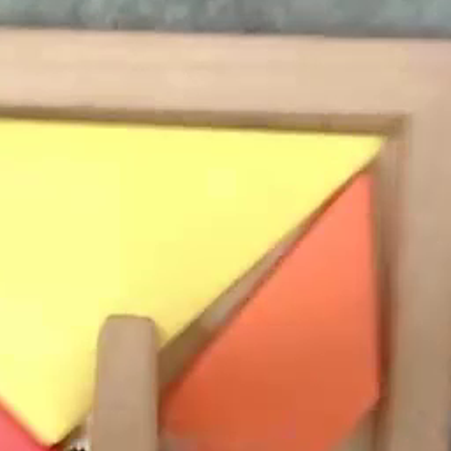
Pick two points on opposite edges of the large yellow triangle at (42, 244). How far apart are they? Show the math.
True span ≈ 5.1 cm
Edges: (34, 435), (48, 120)
Apparent span = √((48 − 34)² + (435 − 120)²) = 315 px
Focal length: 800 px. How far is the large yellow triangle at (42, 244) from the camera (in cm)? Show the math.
Depth = focal length × true span ÷ apparent span = 800 × 5.1 ÷ 315 = 13.0 cm
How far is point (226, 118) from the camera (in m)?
0.12
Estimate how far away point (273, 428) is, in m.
0.13
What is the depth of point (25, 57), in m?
0.12
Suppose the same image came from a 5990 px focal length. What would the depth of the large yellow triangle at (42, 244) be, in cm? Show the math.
Depth = focal length × true span ÷ apparent span = 5990 × 5.1 ÷ 315 = 97.0 cm
